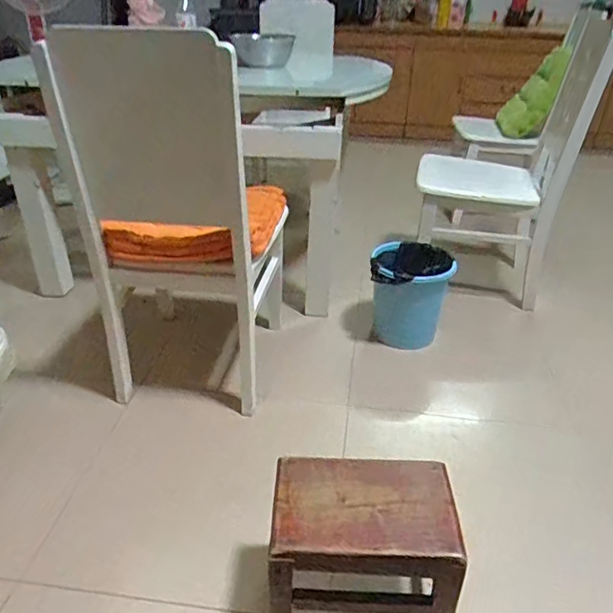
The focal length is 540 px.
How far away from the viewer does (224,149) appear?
112.4cm

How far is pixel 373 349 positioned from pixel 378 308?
171 mm

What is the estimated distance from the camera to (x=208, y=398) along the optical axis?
1.454m

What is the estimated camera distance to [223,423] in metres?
1.433

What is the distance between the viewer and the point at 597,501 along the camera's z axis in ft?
4.501

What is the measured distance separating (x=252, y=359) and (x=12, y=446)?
0.634m

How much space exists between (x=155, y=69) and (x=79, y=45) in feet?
0.473

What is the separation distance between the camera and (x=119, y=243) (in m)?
1.275

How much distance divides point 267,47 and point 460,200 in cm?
97.3

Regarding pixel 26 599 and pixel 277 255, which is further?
pixel 277 255

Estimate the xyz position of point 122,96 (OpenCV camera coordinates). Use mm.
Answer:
(-376, -428, 1096)

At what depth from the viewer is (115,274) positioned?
1.342 m

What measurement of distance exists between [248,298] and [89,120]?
0.527 m

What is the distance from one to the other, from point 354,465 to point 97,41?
35.91 inches

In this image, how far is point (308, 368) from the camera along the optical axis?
1739 millimetres

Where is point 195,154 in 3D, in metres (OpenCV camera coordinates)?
(-0.242, -0.330, 1.167)

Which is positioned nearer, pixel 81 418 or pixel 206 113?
pixel 206 113

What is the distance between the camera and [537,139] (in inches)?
97.18

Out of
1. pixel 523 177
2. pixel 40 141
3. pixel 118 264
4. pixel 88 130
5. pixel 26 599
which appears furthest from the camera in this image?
pixel 523 177

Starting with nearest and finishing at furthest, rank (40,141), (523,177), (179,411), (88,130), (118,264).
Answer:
(88,130), (118,264), (179,411), (40,141), (523,177)

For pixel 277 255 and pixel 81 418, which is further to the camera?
pixel 277 255

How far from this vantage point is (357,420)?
144.2cm

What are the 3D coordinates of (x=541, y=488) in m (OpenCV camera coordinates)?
(0.612, 0.474, 1.399)
